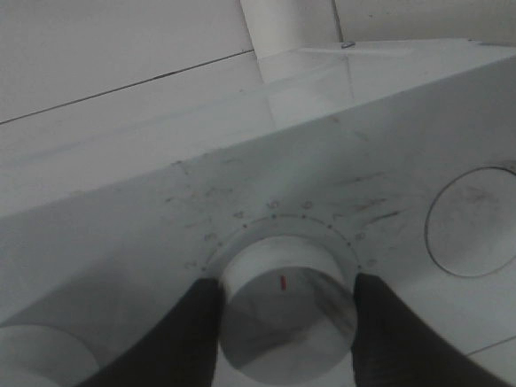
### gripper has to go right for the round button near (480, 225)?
Yes

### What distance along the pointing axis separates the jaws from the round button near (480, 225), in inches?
0.8 in

